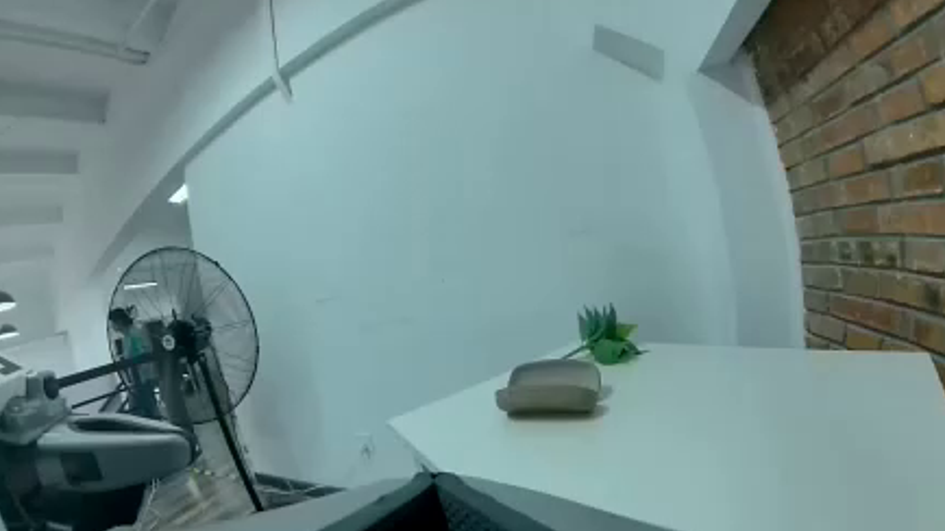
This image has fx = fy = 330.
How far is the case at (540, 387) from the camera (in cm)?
52.6
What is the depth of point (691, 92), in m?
0.631
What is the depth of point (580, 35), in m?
0.828
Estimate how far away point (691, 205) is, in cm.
79.4
